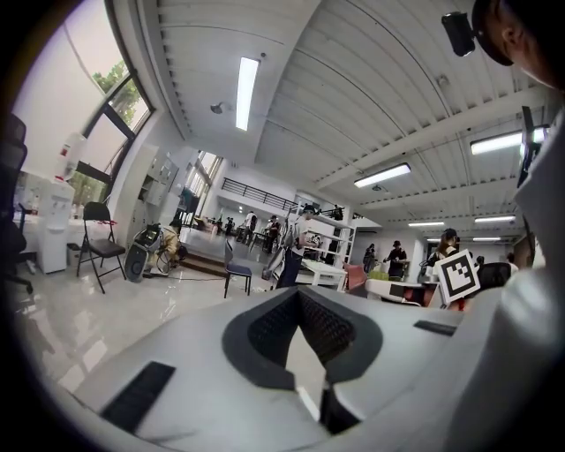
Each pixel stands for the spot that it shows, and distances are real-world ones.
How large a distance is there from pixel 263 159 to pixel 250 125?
1.17 m

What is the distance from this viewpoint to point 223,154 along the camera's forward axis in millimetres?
2837

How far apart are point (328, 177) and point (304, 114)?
175.7 centimetres

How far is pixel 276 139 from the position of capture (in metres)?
2.33

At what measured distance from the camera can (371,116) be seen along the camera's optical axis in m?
1.33

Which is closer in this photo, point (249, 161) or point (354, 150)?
point (354, 150)

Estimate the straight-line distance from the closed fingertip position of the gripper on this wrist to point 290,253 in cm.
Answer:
183.1

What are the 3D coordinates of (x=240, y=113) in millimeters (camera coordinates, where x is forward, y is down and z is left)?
(1460, -1483, 684)

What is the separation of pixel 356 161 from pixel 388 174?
0.69 m

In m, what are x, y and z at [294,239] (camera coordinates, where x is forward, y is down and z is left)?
(1.897, 0.263, -0.058)

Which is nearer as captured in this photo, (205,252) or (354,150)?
(354,150)

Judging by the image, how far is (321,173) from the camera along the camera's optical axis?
3141 mm

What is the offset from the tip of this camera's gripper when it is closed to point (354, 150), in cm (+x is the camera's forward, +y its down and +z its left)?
(197.8, -133.0, -113.9)

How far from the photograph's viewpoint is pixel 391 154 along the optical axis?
5.495 feet

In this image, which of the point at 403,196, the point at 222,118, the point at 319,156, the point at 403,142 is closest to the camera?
the point at 403,142

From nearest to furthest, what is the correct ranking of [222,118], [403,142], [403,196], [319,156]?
[403,142] < [222,118] < [319,156] < [403,196]

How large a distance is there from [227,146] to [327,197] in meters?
3.04

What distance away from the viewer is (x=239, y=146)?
259.0 centimetres

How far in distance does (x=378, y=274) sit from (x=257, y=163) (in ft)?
15.08

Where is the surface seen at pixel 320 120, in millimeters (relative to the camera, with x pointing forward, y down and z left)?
(1677, -1510, -453)

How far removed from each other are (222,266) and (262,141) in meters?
2.68

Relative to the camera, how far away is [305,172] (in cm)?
328.4

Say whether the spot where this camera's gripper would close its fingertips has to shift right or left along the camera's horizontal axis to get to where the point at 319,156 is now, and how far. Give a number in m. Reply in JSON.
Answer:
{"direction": "right", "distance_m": 0.582}

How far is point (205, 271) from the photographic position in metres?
2.11

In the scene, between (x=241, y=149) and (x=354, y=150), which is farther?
(x=241, y=149)

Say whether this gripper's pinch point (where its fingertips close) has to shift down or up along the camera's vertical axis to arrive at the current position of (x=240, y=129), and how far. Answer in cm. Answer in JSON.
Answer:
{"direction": "up", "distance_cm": 175.1}

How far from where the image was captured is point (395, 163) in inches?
78.90
